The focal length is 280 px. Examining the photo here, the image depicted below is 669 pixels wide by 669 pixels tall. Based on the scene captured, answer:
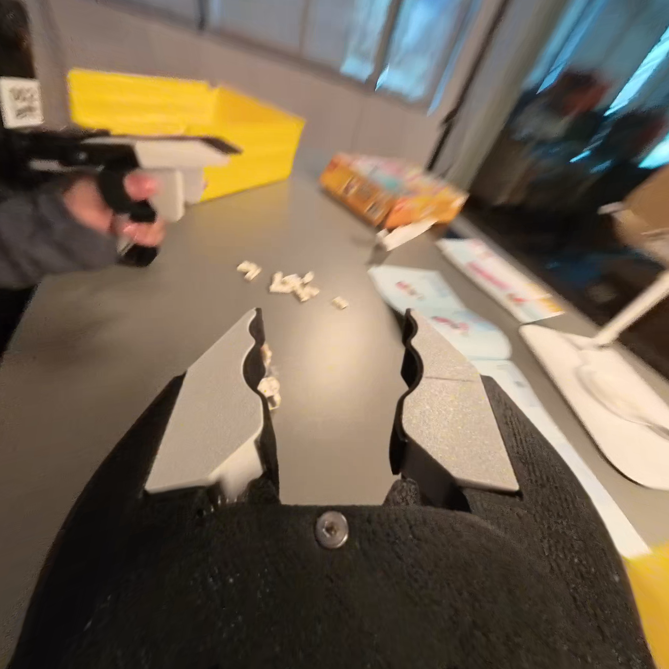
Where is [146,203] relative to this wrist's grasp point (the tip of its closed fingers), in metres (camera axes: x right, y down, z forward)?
(-0.164, -0.101, 0.093)

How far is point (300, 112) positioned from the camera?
2.589 meters

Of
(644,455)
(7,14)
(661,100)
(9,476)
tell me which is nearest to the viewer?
(9,476)

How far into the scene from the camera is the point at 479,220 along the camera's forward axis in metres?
3.346

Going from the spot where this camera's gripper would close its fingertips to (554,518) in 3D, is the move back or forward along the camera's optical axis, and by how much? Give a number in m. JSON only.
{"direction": "back", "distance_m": 0.098}

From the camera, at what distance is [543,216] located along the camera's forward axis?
144.67 inches

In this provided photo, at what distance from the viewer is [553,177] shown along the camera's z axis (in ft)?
11.327

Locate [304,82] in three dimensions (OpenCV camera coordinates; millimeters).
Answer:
(-267, -2208, 2455)

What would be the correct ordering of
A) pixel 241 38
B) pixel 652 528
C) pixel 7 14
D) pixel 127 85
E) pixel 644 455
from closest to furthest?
1. pixel 7 14
2. pixel 652 528
3. pixel 644 455
4. pixel 127 85
5. pixel 241 38

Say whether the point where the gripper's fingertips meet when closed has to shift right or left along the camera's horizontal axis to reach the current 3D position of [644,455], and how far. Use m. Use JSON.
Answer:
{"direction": "right", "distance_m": 0.324}

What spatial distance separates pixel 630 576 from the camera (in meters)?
0.195

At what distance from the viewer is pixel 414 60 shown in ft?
8.792

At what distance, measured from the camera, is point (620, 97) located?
11.849ft

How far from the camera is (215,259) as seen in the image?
345mm

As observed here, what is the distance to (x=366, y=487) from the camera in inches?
7.99

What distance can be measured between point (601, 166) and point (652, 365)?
2.888 meters

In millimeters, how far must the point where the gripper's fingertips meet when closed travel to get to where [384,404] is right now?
139

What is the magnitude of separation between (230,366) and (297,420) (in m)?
0.143

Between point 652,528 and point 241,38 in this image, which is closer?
point 652,528

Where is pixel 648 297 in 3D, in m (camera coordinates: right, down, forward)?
(0.379, -0.045, 0.338)

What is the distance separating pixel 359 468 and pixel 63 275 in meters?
0.322

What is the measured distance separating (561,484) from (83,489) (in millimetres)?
224

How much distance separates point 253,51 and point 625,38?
4262mm

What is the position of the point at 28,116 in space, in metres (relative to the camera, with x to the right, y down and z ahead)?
(-0.243, -0.174, 0.223)

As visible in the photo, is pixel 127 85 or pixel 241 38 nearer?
pixel 127 85

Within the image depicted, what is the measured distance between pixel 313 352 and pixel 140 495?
223 millimetres
